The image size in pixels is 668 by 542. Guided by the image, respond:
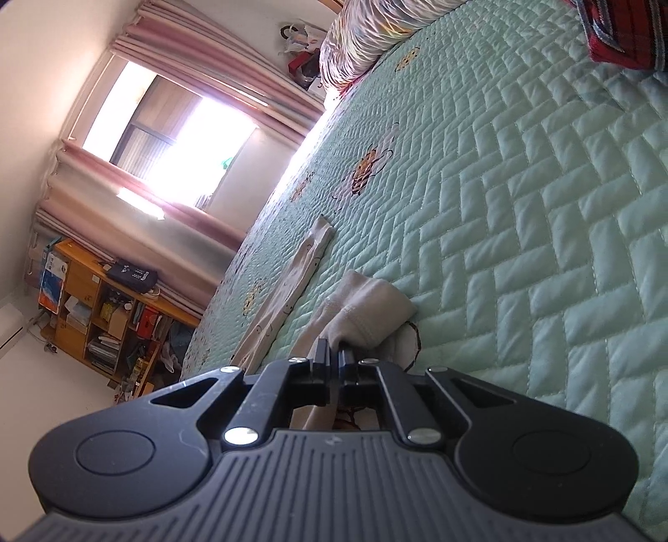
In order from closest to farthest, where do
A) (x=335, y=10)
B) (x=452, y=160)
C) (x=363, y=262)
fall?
(x=452, y=160) < (x=363, y=262) < (x=335, y=10)

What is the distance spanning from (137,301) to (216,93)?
5.685ft

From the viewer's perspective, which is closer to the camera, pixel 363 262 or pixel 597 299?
pixel 597 299

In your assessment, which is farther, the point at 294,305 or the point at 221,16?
the point at 221,16

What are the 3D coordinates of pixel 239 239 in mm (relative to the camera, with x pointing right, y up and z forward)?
(-755, 262, 2372)

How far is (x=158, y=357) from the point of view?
2213mm

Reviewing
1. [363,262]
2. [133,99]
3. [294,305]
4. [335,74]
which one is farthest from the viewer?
[133,99]

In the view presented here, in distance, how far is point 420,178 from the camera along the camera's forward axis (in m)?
0.22

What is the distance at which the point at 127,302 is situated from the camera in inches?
82.75

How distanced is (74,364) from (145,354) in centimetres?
80.8

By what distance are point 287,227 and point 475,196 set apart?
1.637 ft

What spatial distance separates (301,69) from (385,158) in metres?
2.10

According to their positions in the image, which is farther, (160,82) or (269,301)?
(160,82)

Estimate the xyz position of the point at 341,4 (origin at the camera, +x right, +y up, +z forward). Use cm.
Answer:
(3.0, 146.2, 123.3)

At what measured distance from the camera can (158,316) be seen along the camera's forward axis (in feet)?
7.02

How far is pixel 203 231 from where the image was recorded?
2.31 m

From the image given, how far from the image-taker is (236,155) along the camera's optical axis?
232.2 centimetres

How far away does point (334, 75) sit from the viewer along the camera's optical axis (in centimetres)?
109.9

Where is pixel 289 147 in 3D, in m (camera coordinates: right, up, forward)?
(-0.365, 1.000, 2.340)

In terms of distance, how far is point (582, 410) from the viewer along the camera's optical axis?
2.56 inches

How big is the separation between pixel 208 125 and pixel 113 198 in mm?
1200

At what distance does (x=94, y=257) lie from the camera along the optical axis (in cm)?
202.5

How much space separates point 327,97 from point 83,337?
8.682ft
